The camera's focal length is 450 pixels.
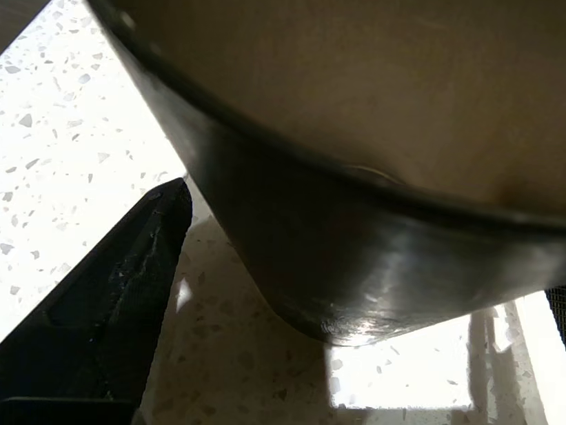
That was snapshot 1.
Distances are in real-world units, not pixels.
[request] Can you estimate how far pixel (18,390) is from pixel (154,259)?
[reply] Approximately 3.5 cm.
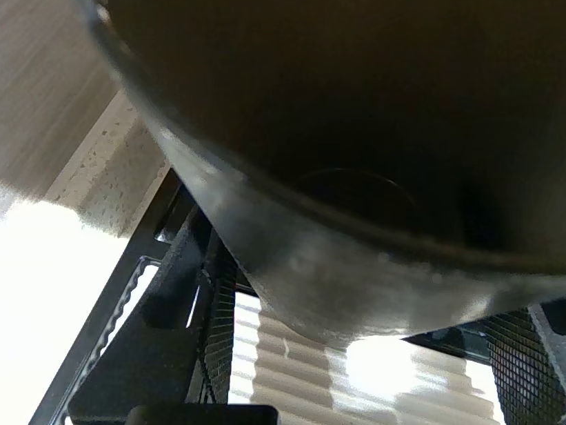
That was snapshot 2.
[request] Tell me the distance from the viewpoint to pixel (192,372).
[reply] Around 7.2 cm.
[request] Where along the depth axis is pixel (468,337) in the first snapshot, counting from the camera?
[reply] It's about 13.1 cm away.
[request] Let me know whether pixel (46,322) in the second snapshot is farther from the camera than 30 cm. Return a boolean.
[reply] false
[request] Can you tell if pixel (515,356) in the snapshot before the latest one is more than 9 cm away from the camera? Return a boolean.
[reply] true
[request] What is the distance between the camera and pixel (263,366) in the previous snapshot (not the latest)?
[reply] Roughly 12.9 cm.
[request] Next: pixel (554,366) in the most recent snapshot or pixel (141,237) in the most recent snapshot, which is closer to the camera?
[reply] It looks like pixel (554,366) in the most recent snapshot is nearer.
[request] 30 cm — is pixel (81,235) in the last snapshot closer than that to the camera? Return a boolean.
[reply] true
